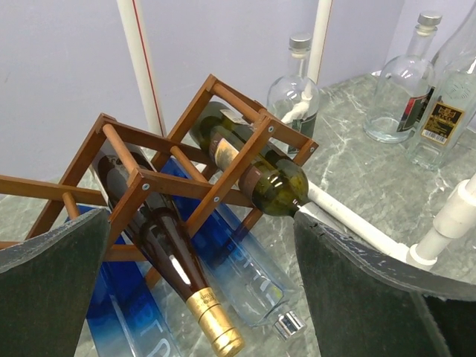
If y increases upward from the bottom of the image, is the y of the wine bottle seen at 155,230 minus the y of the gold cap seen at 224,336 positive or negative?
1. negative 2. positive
2
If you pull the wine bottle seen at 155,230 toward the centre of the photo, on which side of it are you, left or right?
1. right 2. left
1
